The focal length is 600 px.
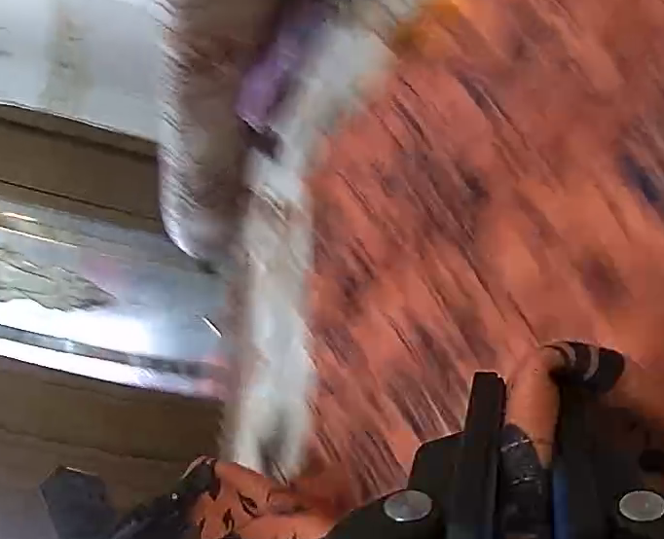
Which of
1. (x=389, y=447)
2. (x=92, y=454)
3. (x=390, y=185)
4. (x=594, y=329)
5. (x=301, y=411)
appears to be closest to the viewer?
(x=594, y=329)

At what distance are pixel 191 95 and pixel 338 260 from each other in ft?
1.21

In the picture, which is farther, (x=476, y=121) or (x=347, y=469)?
(x=347, y=469)

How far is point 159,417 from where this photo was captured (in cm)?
132.9

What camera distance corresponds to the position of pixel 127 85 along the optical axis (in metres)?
1.42

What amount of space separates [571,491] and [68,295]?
1.40 metres

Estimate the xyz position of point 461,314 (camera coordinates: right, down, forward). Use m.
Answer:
(0.077, 0.028, 0.354)

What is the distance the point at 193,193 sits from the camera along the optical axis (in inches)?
38.97

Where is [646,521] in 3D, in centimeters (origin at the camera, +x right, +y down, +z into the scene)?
(4.1, 3.6, 7.0)

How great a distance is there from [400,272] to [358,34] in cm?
39.8

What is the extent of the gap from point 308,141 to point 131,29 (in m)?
0.71

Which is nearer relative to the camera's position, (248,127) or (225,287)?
(248,127)

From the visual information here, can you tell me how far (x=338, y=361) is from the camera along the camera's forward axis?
52.2 cm

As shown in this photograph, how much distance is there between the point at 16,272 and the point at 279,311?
82.1 cm

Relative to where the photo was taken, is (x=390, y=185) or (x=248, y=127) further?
(x=248, y=127)

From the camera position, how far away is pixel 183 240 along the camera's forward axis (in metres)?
1.14

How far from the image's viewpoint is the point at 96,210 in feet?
4.53

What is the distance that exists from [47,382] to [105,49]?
0.76 metres

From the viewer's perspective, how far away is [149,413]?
132.3cm

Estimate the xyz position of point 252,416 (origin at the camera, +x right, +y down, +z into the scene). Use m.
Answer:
(-0.127, 0.217, 0.878)

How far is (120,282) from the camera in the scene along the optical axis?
4.520ft

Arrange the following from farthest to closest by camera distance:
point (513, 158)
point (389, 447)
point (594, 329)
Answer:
point (389, 447) → point (513, 158) → point (594, 329)

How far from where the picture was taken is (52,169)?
1.35 metres
